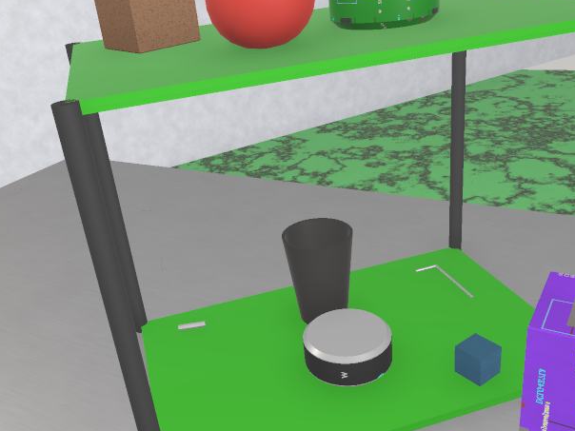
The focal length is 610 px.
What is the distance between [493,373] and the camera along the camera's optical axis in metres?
0.557

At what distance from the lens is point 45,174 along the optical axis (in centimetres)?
123.7

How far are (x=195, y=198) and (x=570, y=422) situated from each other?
78.4cm

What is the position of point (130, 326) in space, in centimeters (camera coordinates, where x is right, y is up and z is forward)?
(-10.3, -7.3, 39.8)

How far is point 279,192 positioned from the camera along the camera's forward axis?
102.8 centimetres

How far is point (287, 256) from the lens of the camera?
0.630 meters

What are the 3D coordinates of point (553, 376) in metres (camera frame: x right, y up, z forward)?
(0.144, -0.087, 0.331)

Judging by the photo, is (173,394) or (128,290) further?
(128,290)

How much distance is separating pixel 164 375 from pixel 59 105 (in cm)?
35.0

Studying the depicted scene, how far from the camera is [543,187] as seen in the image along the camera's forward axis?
2625 mm

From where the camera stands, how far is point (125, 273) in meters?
0.660

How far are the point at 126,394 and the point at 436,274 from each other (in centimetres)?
37.6

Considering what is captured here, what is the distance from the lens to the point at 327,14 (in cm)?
56.8

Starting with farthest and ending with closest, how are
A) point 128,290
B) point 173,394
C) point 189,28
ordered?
point 128,290
point 173,394
point 189,28

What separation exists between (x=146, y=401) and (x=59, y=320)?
0.359 m

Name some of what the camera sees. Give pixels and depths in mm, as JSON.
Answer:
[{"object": "cup", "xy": [319, 265], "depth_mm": 612}, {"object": "can", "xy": [347, 347], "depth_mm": 562}, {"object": "cube", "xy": [477, 359], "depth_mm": 540}]

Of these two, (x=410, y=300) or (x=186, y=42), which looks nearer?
(x=186, y=42)

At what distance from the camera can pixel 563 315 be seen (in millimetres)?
334
